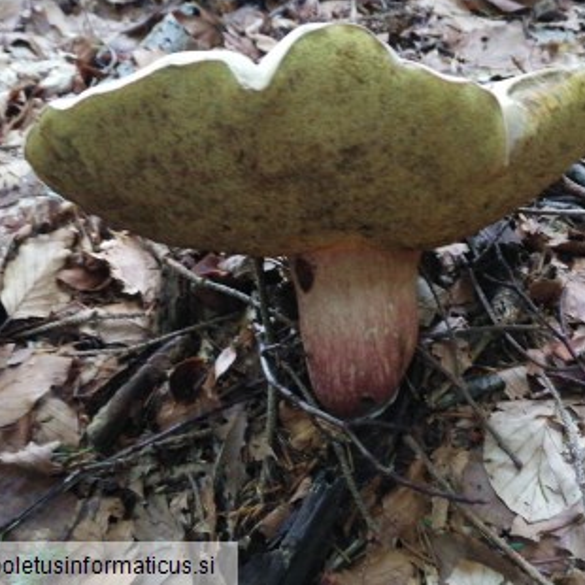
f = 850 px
What is the depth value of the small twig at (x=572, y=446) (mm)? Leave out the unit.
Answer: 338
What's the distance to the mushroom stem at (x=357, y=323) from the camera position (mm)? Leave out the unit.
Answer: 340
Can you tell how far point (x=229, y=93) is from the camera (mm)? Leave out the unit.
Answer: 232
Point (x=42, y=280) vs point (x=450, y=100), which is nearer the lens?
Answer: point (x=450, y=100)
